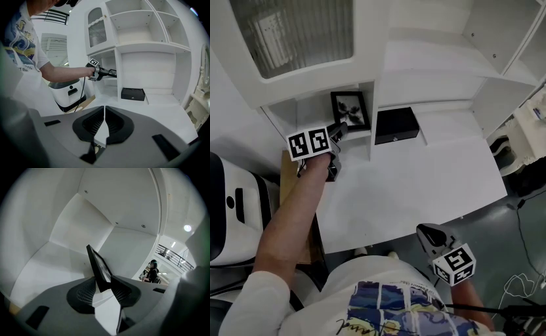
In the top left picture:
Question: What depth would a depth sensor at the camera report for the black box near (133, 94)?
Answer: 45.9 cm

Question: Does pixel (116, 65) appear closer to the camera than pixel (70, 90) in this picture?
Answer: yes

Question: Please tell me the depth of pixel (117, 106) as seen from the camera.
Answer: 42.1 cm

Question: How far away does pixel (87, 82) sit from the point where this was shot?
Answer: 97.8 cm

